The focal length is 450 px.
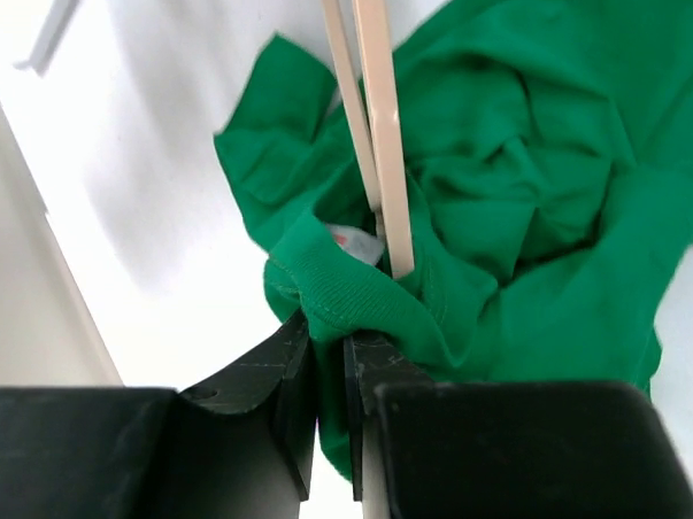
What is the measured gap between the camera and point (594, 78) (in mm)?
266

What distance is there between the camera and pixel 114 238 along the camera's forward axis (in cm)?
50.7

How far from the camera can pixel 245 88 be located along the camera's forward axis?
36.5 cm

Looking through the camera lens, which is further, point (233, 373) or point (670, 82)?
point (670, 82)

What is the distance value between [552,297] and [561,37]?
158 millimetres

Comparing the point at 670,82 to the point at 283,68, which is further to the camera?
the point at 283,68

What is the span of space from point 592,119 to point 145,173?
405 millimetres

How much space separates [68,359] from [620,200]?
1.983 ft

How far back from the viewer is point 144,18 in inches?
16.35

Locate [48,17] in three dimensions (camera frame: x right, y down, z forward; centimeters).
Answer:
(-29.8, -24.2, 44.6)

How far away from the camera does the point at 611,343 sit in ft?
0.888

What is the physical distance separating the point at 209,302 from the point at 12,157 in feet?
1.082

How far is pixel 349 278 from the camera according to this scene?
0.127m

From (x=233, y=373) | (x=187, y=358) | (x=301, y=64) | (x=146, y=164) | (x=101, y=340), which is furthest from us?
(x=101, y=340)

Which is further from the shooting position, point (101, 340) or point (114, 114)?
point (101, 340)

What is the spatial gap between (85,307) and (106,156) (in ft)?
0.677

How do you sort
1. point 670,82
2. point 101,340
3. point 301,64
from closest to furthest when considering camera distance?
point 670,82 < point 301,64 < point 101,340

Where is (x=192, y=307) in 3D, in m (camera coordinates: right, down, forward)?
(-0.164, 0.051, 0.479)

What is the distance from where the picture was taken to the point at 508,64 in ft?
0.903

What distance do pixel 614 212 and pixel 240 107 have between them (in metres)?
0.284

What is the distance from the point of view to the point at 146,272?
0.497 m

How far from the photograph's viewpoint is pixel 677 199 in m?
0.258

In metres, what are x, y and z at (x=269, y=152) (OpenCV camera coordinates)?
(-0.057, -0.079, 0.332)
